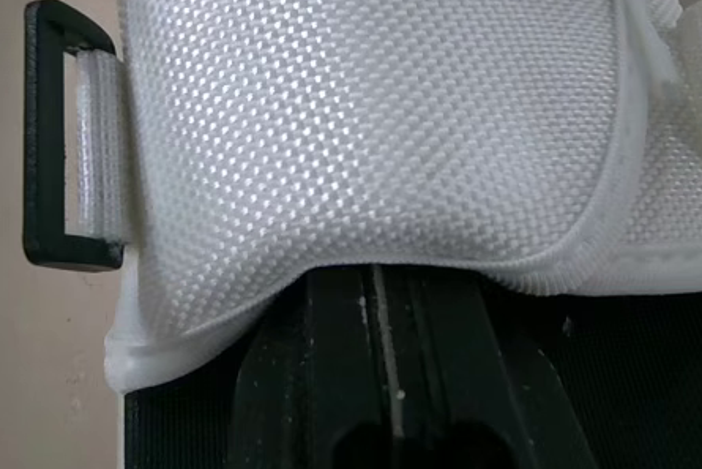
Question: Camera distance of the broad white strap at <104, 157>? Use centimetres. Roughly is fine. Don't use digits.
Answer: eight centimetres

